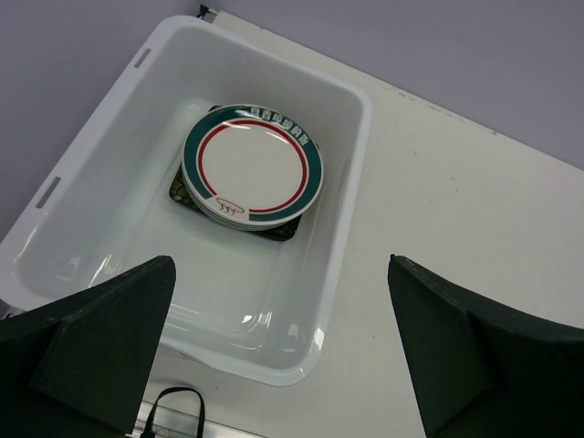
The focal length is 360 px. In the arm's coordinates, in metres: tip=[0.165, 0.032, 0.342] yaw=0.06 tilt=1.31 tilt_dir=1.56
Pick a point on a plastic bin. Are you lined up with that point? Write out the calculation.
Plastic bin: pixel (92, 210)
Going straight down, the gripper lands at: (220, 342)
Offset right in the image ≈ -0.165 m
Offset up in the image ≈ 0.137 m
Image right, in the arm's axes = (cos(yaw), sin(yaw)) = (cos(0.06), sin(0.06)) = (0.998, 0.060)
Image up, in the arm's axes = (-sin(yaw), cos(yaw)) = (-0.060, 0.998)
Move = offset right × image right + offset up × image up = -0.165 × (0.998, 0.060) + 0.137 × (-0.060, 0.998) = (-0.173, 0.127) m
New position = tip + move = (0.165, 0.032) + (-0.173, 0.127) = (-0.008, 0.159) m
Length of the move = √((-0.173)² + 0.127²) = 0.215 m
Lined up (within 0.02 m)? 0.215 ≥ 0.02, so no
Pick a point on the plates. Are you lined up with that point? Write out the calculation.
Plates: pixel (251, 164)
Going straight down, the gripper lands at: (220, 342)
Offset right in the image ≈ 0.021 m
Offset up in the image ≈ 0.243 m
Image right, in the arm's axes = (cos(yaw), sin(yaw)) = (cos(0.06), sin(0.06)) = (0.998, 0.060)
Image up, in the arm's axes = (-sin(yaw), cos(yaw)) = (-0.060, 0.998)
Move = offset right × image right + offset up × image up = 0.021 × (0.998, 0.060) + 0.243 × (-0.060, 0.998) = (0.006, 0.244) m
New position = tip + move = (0.165, 0.032) + (0.006, 0.244) = (0.171, 0.276) m
Length of the move = √(0.006² + 0.244²) = 0.244 m
Lined up (within 0.02 m)? 0.244 ≥ 0.02, so no
